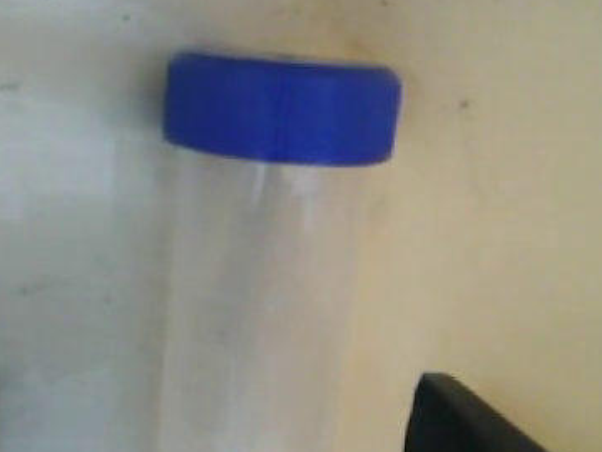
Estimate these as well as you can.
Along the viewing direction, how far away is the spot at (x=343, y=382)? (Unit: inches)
Measured from the camera, the spot at (x=343, y=382) is 5.8 inches away.
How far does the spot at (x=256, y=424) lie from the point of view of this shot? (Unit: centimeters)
The spot at (x=256, y=424) is at a depth of 14.4 centimeters.
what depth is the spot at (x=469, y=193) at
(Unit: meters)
The depth of the spot at (x=469, y=193) is 0.122 meters.
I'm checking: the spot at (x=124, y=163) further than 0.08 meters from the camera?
yep
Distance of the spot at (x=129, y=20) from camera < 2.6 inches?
nope
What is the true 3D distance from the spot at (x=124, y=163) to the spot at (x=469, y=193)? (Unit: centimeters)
The spot at (x=124, y=163) and the spot at (x=469, y=193) are 5.2 centimeters apart.
